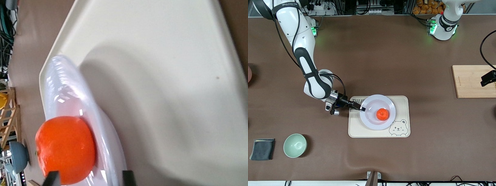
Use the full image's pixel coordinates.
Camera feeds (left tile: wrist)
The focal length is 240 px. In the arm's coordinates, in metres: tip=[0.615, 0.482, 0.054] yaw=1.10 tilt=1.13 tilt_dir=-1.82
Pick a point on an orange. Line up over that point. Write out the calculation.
Orange: pixel (65, 150)
Going straight down, the gripper lands at: (112, 174)
Gap right in the picture: about -0.064 m
Gap up in the picture: about -0.009 m (as if seen from straight overhead; perspective puts the point's pixel above the landing spot)
Picture right, in the arm's axes = (cos(yaw), sin(yaw)) = (cos(1.10), sin(1.10)) = (0.454, 0.891)
Picture up, in the arm's axes = (-sin(yaw), cos(yaw)) = (-0.891, 0.454)
Move = gap right * picture right + gap up * picture up = -0.064 * (0.454, 0.891) + (-0.009) * (-0.891, 0.454) = (-0.021, -0.061) m
Target = tip + move = (0.615, 0.482) + (-0.021, -0.061) = (0.594, 0.421) m
Length of the move = sqrt((-0.021)^2 + (-0.061)^2) = 0.065 m
Already lined up (within 0.02 m)? 0.065 >= 0.02, so no
